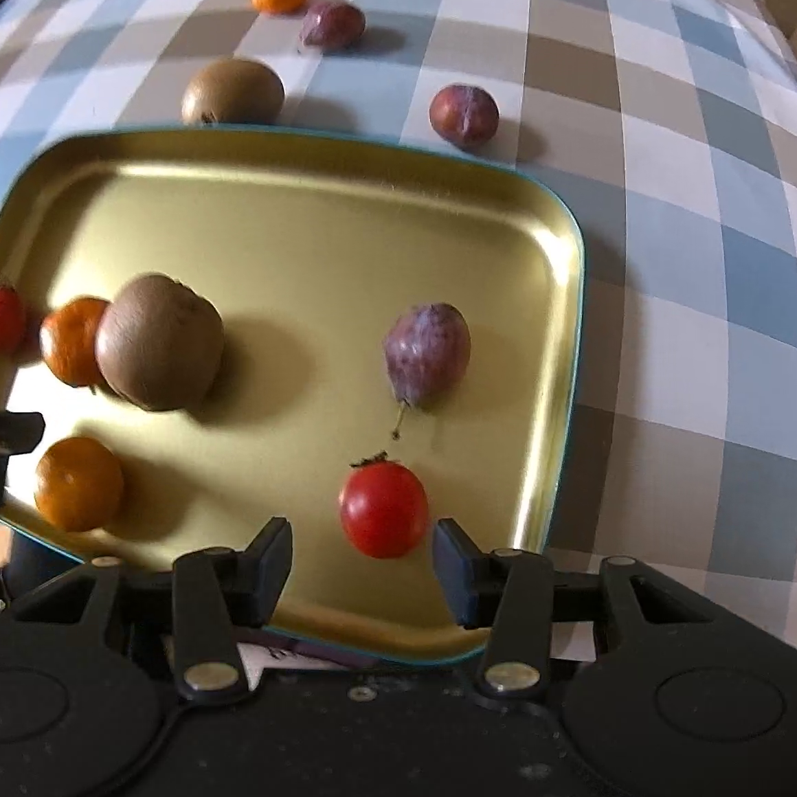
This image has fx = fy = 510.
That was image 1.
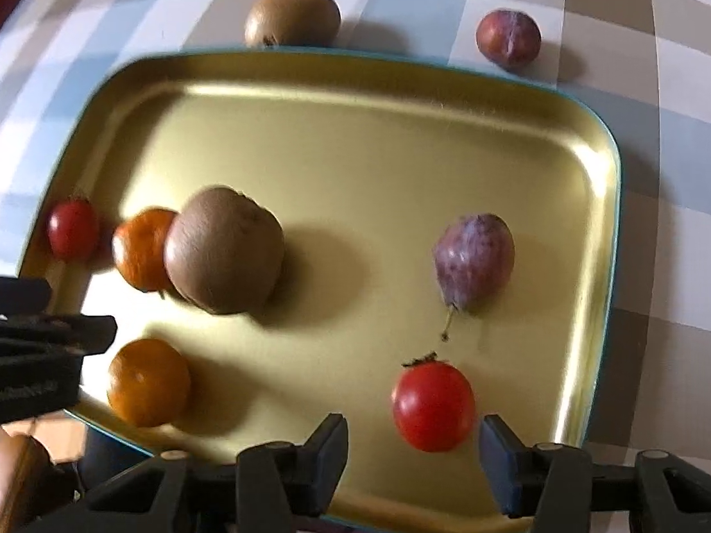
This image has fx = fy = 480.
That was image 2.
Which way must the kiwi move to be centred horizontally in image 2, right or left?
right
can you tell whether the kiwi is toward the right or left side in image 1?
left
